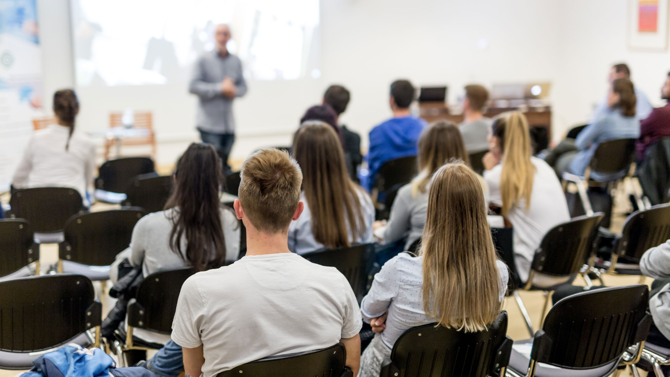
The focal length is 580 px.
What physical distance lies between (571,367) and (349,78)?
23.7 ft

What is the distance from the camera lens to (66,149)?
12.4 feet

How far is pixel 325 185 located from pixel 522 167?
1011 mm

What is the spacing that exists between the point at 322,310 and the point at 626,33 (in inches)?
311

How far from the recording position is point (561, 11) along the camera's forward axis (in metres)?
9.37

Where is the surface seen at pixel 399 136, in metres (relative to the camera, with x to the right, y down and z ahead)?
(0.49, -0.39, 4.37)

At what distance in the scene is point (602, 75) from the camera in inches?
335

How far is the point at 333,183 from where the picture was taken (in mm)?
2488

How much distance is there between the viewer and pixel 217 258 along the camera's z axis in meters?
2.19

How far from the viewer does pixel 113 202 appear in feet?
14.2

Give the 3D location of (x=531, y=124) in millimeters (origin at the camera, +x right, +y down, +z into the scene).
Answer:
(2657, -864, 7816)

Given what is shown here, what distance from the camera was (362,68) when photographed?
879 centimetres

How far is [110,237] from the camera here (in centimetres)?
283

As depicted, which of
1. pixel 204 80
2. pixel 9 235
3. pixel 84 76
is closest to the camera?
pixel 9 235

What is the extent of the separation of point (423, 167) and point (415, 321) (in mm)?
1334

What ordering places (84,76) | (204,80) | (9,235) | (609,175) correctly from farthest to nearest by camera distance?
1. (84,76)
2. (204,80)
3. (609,175)
4. (9,235)

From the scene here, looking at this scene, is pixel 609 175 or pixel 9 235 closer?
pixel 9 235

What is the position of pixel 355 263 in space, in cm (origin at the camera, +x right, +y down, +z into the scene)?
(8, 30, 234)

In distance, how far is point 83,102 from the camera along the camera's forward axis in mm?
7273

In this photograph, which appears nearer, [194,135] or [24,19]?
[24,19]

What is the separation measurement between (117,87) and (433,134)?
224 inches

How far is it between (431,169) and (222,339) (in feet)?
5.51
